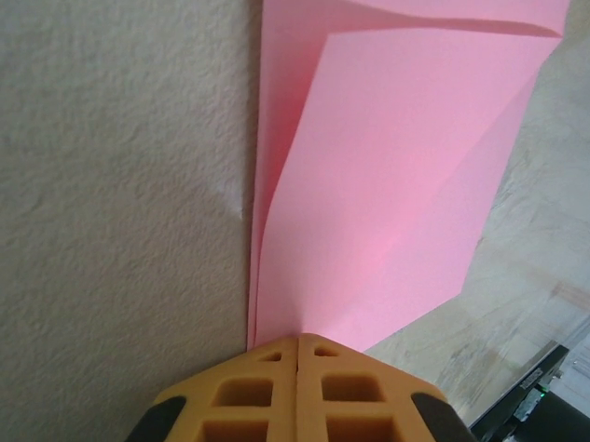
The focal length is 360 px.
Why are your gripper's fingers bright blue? They aren't blue; they're orange-yellow.
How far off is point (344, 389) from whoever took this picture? around 73 mm
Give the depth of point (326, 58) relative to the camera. around 61 mm
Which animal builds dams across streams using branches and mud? Beavers build dams across streams using branches and mud.
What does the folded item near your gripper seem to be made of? It seems to be made of paper.
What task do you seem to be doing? Folding or handling a sheet
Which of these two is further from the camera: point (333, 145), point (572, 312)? point (572, 312)
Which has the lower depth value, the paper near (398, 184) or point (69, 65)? point (69, 65)
